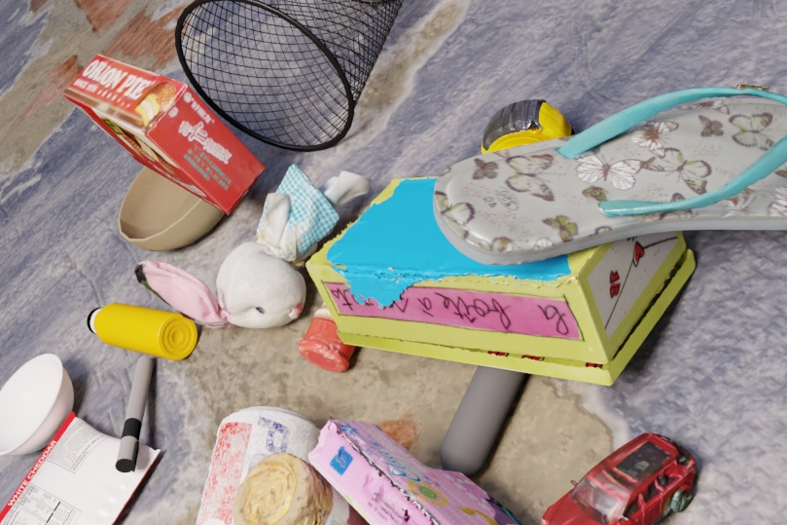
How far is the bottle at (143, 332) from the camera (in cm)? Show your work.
Endpoints: (87, 318), (197, 341)
Physical size: about 10.8 cm
Size in pixels = sqrt((197 - 87)^2 + (341 - 318)^2) = 112 px
Focal length: about 890 px
Depth = focal length * physical size / size in pixels = 890 * 10.8 / 112 = 85.8 cm
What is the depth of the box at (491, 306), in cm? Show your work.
Endpoints: (319, 250), (670, 306)
Physical size: about 23.1 cm
Size in pixels = sqrt((670 - 319)^2 + (306 - 250)^2) = 355 px
Depth = focal length * physical size / size in pixels = 890 * 23.1 / 355 = 57.9 cm
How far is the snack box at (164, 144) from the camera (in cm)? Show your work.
Endpoints: (91, 59), (244, 195)
Physical size: about 19.8 cm
Size in pixels = sqrt((244 - 91)^2 + (195 - 59)^2) = 205 px
Depth = focal length * physical size / size in pixels = 890 * 19.8 / 205 = 86.0 cm
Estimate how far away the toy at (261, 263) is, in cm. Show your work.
Endpoints: (171, 307), (368, 180)
Physical size: about 19.9 cm
Size in pixels = sqrt((368 - 171)^2 + (307 - 180)^2) = 234 px
Depth = focal length * physical size / size in pixels = 890 * 19.9 / 234 = 75.7 cm
